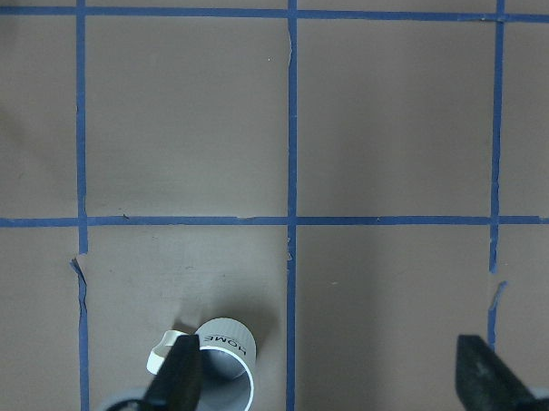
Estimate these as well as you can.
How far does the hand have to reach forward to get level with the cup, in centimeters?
around 24.8 centimeters

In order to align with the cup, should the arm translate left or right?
left

